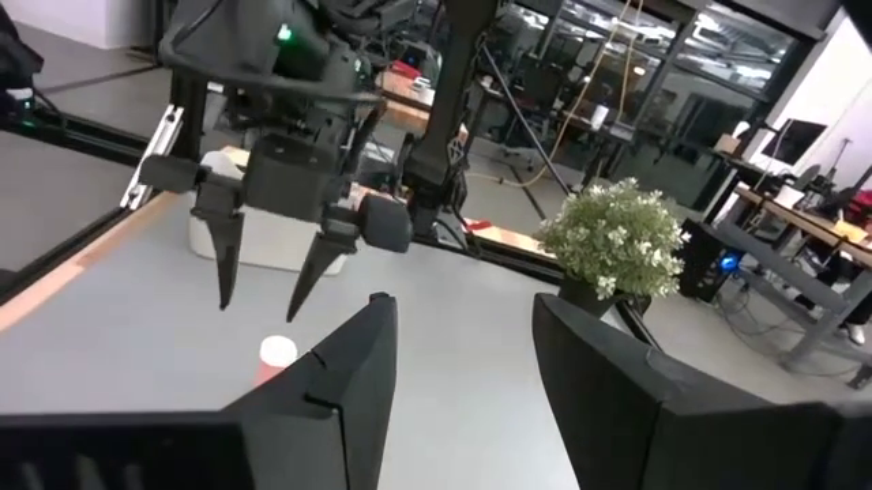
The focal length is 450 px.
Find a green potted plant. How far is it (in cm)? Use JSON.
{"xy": [613, 238], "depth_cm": 54.1}
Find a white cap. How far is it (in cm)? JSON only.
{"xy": [277, 346], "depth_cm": 37.4}
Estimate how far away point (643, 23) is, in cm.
401.3
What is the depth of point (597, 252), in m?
0.557
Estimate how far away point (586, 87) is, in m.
3.887
